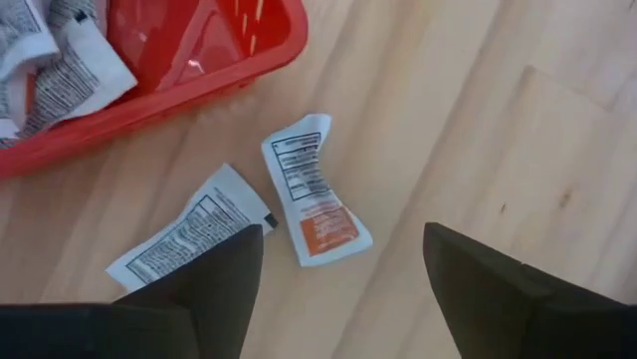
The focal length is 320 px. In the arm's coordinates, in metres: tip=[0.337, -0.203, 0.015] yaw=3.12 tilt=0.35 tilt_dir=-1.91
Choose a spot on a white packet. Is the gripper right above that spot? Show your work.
White packet: at (328, 232)
Going straight down, the gripper lands at: (337, 226)
Offset right in the picture ≈ -0.004 m
Offset up in the picture ≈ -0.003 m
Picture right, in the arm's axes = (cos(yaw), sin(yaw)) = (cos(3.12), sin(3.12)) = (-1.000, 0.022)
Picture up, in the arm's axes = (-sin(yaw), cos(yaw)) = (-0.022, -1.000)
Move = offset right · picture right + offset up · picture up = -0.004 · (-1.000, 0.022) + (-0.003) · (-0.022, -1.000) = (0.004, 0.003) m
Goal = tip + move = (0.337, -0.203) + (0.004, 0.003) = (0.341, -0.200) m
Distance to move = √(0.004² + 0.003²) = 0.005 m
Lined up (within 0.02 m)? 0.005 < 0.02, so yes
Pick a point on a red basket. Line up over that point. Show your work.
Red basket: at (195, 46)
Going straight down, the gripper lands at: (337, 226)
Offset right in the picture ≈ -0.055 m
Offset up in the picture ≈ 0.069 m
Picture right, in the arm's axes = (cos(yaw), sin(yaw)) = (cos(3.12), sin(3.12)) = (-1.000, 0.022)
Picture up, in the arm's axes = (-sin(yaw), cos(yaw)) = (-0.022, -1.000)
Move = offset right · picture right + offset up · picture up = -0.055 · (-1.000, 0.022) + 0.069 · (-0.022, -1.000) = (0.053, -0.070) m
Goal = tip + move = (0.337, -0.203) + (0.053, -0.070) = (0.390, -0.273) m
Distance to move = √(0.053² + (-0.070)²) = 0.088 m
Lined up before moving (within 0.02 m)? 0.088 ≥ 0.02, so no
